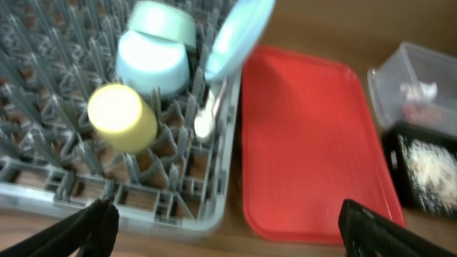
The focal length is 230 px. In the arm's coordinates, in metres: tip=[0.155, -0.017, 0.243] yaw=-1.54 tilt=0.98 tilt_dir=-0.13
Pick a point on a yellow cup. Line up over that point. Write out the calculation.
Yellow cup: at (123, 118)
Going straight down, the gripper lands at: (182, 242)
Offset right in the picture ≈ -0.085 m
Offset up in the picture ≈ 0.113 m
Picture right, in the arm's axes = (cos(yaw), sin(yaw)) = (cos(-1.54), sin(-1.54)) = (0.031, -1.000)
Picture up, in the arm's axes = (-sin(yaw), cos(yaw)) = (1.000, 0.031)
Move = offset right × picture right + offset up × picture up = -0.085 × (0.031, -1.000) + 0.113 × (1.000, 0.031) = (0.110, 0.089) m
Target = tip + move = (0.155, -0.017) + (0.110, 0.089) = (0.265, 0.072) m
Distance to move = √(0.110² + 0.089²) = 0.141 m
Lined up before moving (within 0.02 m)? 0.141 ≥ 0.02, so no
